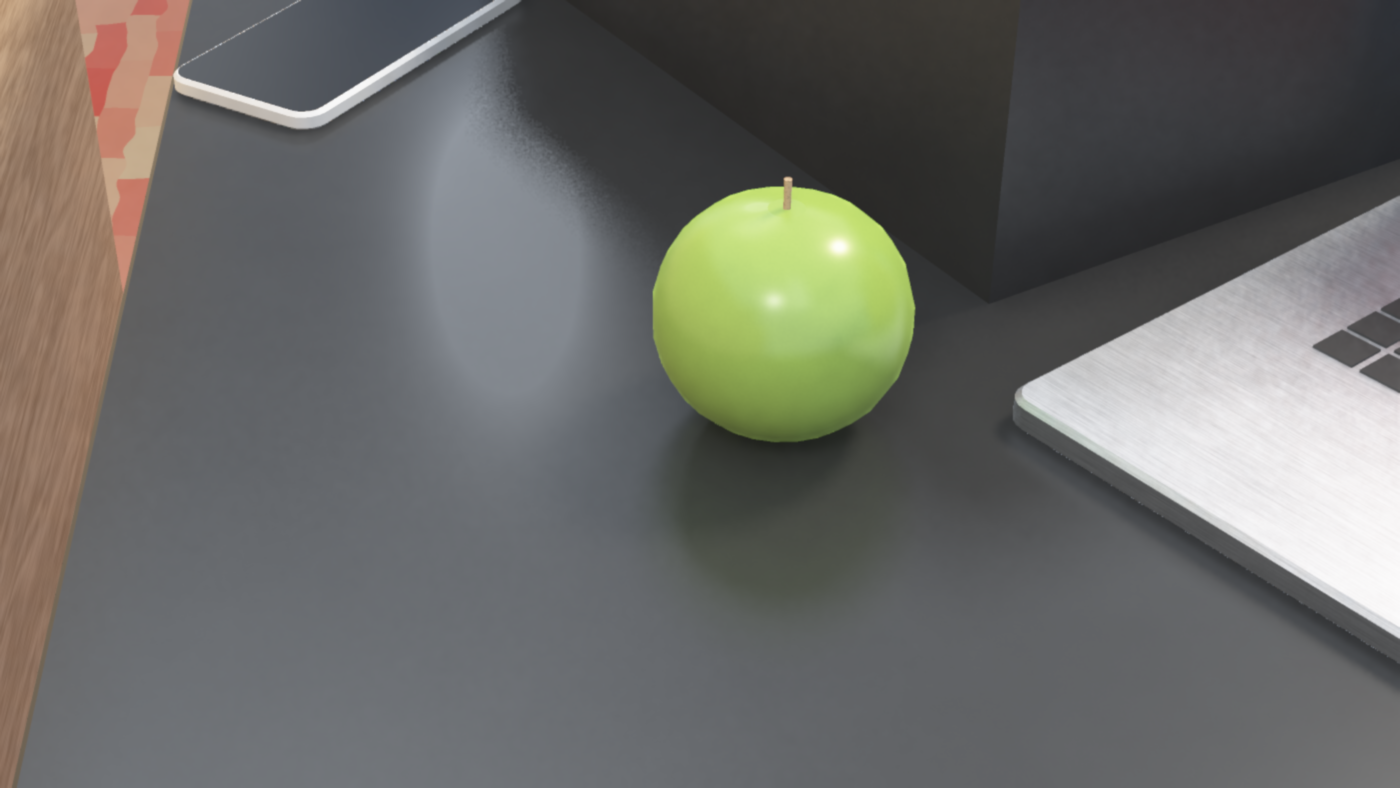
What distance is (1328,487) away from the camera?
2.175 feet

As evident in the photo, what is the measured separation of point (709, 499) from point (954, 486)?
78mm

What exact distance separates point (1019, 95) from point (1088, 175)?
0.180 ft

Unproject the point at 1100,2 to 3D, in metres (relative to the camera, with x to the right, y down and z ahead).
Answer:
(0.135, -0.132, 0.726)

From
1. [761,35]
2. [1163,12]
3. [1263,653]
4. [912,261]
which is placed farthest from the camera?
[761,35]

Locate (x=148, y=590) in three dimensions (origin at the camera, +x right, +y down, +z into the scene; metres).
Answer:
(-0.162, 0.058, 0.634)

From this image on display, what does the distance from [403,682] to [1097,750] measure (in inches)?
7.55

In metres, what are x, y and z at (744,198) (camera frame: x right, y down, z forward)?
(0.014, -0.062, 0.679)

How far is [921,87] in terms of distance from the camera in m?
0.767

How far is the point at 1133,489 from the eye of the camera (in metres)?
0.672

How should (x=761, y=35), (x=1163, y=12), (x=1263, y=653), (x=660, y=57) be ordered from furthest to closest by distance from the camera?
(x=660, y=57)
(x=761, y=35)
(x=1163, y=12)
(x=1263, y=653)

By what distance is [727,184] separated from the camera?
84.2 centimetres

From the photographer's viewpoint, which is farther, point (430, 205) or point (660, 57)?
point (660, 57)

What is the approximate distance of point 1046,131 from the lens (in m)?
0.743

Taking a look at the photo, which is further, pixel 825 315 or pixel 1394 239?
pixel 1394 239

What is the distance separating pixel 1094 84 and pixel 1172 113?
46 mm

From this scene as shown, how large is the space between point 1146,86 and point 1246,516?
7.17 inches

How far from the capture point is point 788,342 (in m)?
0.651

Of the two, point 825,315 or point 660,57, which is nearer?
point 825,315

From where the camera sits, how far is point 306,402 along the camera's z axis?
0.715 metres

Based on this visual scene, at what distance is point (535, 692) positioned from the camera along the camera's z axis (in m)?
0.600

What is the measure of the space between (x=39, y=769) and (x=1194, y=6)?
457 mm

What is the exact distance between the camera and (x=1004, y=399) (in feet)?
2.367
